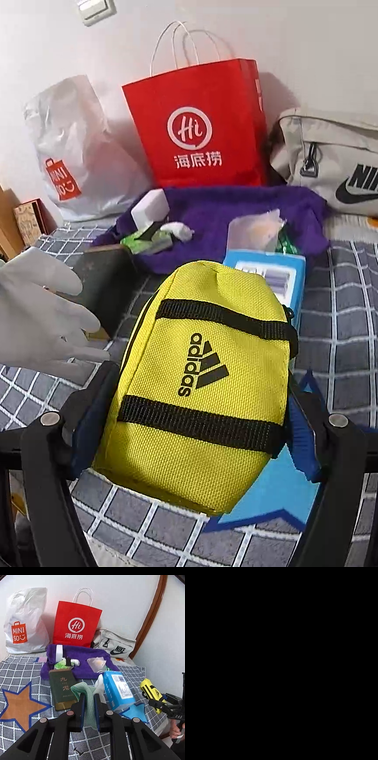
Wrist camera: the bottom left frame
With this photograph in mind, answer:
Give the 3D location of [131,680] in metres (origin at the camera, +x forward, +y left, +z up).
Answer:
(0.478, -0.231, -0.073)

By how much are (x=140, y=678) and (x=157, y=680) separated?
242 millimetres

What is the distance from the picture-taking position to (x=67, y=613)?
35.8 cm

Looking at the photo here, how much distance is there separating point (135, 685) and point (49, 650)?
48.9 centimetres

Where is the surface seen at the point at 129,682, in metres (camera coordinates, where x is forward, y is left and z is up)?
(0.431, -0.198, -0.079)

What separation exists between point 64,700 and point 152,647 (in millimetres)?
794

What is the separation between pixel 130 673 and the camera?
21.09 inches

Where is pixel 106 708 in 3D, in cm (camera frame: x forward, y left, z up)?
(8.4, -1.5, -4.3)

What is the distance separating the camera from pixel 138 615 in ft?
1.928

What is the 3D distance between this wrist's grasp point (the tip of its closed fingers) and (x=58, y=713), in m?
0.163

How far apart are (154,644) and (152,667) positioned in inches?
8.03

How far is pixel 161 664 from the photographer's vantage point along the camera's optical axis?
56.2 cm

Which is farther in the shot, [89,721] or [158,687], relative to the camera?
[158,687]

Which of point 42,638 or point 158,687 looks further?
point 158,687

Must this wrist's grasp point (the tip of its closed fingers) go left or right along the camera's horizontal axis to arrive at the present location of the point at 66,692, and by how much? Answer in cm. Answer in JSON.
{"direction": "left", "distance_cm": 6.3}

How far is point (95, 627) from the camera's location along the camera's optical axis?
1.478 feet

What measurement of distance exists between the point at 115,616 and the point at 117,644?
22.3 centimetres

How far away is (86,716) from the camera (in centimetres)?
10.9

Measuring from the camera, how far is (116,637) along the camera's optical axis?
1.765 feet

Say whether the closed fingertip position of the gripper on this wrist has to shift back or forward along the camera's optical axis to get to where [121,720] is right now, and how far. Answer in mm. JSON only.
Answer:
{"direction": "back", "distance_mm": 66}

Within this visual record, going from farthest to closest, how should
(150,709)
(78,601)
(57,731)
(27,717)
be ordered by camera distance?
(78,601) → (150,709) → (27,717) → (57,731)

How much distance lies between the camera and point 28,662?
0.318 meters

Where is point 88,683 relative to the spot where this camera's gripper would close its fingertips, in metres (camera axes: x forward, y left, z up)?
(0.225, 0.011, -0.021)

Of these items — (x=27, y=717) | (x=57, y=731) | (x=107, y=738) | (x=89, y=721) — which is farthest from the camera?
(x=107, y=738)

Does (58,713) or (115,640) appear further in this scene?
(115,640)

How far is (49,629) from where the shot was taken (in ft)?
1.547

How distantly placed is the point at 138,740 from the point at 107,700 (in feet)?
0.965
